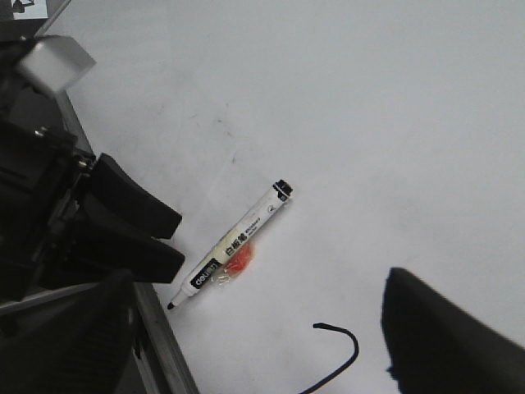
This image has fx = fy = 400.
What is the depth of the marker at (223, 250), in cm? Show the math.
Physical span ≈ 13.5 cm
Endpoints: (168, 308), (288, 184)
Span in the image = √((288 − 168)² + (308 − 184)²) = 173 px
Depth = focal length × physical span ÷ span in the image = 400 × 13.5 ÷ 173 = 31.2 cm
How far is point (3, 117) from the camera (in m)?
0.203
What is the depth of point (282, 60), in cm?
37.0
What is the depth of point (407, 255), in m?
0.252
